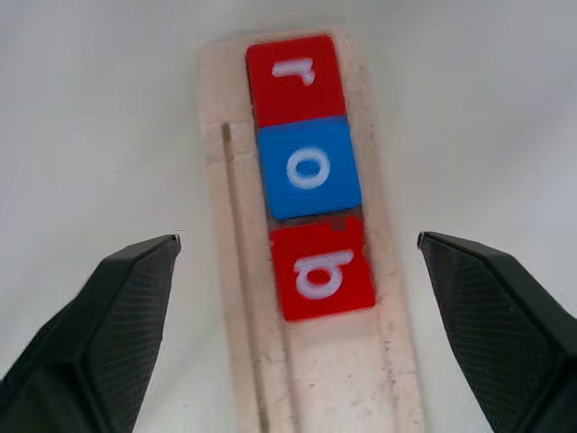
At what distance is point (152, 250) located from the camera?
0.09 metres

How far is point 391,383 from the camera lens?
0.377 ft

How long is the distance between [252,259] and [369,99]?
0.239 ft

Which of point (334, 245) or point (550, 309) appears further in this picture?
point (334, 245)

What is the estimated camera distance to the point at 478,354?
0.243 feet

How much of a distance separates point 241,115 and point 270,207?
0.123ft

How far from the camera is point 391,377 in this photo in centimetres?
11.5

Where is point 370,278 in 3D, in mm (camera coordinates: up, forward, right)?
(-19, 108, 27)

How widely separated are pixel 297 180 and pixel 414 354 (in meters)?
0.07

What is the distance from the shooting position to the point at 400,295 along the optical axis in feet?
0.39

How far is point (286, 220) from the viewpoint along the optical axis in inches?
4.45

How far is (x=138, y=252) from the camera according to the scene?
81mm

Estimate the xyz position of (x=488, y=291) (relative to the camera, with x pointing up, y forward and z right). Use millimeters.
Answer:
(-15, 70, 41)

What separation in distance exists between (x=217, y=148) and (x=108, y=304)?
0.246 ft

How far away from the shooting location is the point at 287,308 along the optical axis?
106 millimetres

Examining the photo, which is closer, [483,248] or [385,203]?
[483,248]

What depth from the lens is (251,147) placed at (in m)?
0.12

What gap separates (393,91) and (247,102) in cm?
5.5

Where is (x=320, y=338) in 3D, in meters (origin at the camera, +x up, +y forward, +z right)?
(-0.040, 0.115, 0.012)

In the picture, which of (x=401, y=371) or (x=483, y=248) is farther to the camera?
(x=401, y=371)
